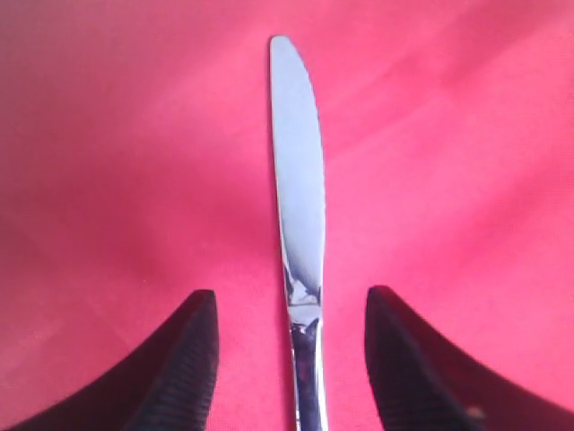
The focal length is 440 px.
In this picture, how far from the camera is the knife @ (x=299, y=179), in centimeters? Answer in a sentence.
The knife @ (x=299, y=179) lies at roughly 15.7 centimeters from the camera.

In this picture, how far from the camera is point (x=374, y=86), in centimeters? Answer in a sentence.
Point (x=374, y=86) lies at roughly 16.5 centimeters from the camera.

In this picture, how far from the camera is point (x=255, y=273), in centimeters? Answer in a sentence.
Point (x=255, y=273) lies at roughly 15.0 centimeters from the camera.

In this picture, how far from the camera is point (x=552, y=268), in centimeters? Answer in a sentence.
Point (x=552, y=268) lies at roughly 15.6 centimeters from the camera.

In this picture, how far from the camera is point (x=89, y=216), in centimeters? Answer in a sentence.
Point (x=89, y=216) lies at roughly 14.9 centimeters from the camera.

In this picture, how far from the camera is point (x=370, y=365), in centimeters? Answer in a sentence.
Point (x=370, y=365) lies at roughly 11.2 centimeters from the camera.

